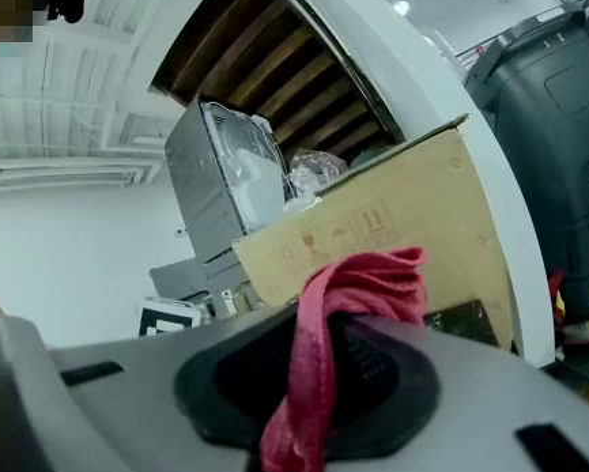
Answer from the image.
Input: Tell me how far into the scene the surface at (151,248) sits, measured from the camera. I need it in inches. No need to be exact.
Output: Approximately 86 inches.
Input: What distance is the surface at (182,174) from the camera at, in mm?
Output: Close to 1080 millimetres.
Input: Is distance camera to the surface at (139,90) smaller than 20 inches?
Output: no
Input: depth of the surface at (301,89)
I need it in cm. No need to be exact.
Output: 145 centimetres.
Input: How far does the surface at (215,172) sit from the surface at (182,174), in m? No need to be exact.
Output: I'd say 0.32 metres.
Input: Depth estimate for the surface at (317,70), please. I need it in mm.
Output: The surface at (317,70) sits about 1319 millimetres away.
